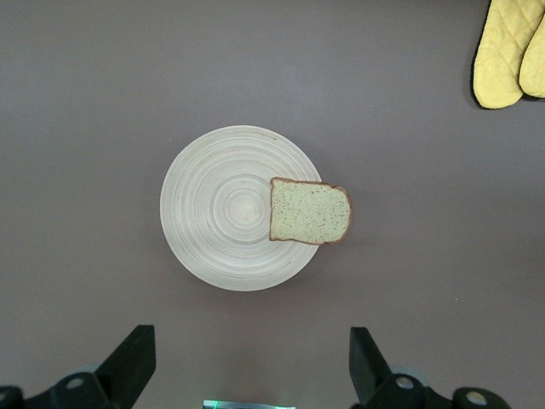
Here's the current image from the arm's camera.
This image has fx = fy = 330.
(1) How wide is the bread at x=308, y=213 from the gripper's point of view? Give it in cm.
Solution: 13.9
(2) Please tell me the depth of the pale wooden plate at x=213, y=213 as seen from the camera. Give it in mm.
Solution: 618
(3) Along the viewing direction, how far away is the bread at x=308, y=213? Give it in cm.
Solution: 57.4
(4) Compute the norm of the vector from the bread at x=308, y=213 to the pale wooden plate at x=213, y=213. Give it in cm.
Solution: 17.9
